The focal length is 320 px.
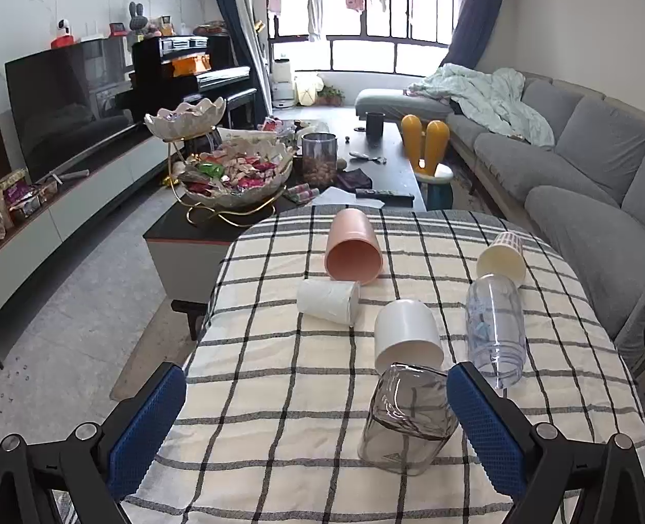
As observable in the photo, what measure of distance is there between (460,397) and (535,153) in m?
1.70

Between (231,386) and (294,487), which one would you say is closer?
(294,487)

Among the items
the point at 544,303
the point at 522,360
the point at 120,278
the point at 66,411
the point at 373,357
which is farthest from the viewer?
the point at 120,278

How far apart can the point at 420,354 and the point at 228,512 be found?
0.22 m

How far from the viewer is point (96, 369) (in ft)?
2.71

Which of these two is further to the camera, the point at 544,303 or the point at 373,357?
the point at 544,303

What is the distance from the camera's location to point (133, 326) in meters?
0.99

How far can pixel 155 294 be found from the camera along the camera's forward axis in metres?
1.13

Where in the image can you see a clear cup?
[496,330]

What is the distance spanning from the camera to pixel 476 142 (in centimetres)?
157.6

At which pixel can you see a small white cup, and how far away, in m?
(328, 301), 0.344 m

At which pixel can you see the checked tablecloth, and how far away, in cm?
(299, 446), 24.8 cm

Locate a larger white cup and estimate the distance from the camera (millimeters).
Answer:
(407, 335), 272 millimeters

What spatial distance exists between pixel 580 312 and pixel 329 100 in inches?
182.39

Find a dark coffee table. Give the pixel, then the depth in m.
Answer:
(386,167), 1.026 m

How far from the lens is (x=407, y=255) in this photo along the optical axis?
473 mm

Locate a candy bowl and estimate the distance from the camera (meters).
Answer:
[237,173], 0.733 meters

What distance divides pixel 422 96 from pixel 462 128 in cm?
82.2

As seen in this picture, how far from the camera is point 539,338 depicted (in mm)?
335

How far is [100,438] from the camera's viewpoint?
55 millimetres

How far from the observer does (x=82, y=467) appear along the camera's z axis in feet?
0.14

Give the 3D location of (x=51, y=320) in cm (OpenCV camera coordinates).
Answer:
(-116.6, 23.7, 97.9)

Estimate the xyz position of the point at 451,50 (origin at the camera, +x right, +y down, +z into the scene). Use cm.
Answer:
(131.9, -216.7, 251.7)
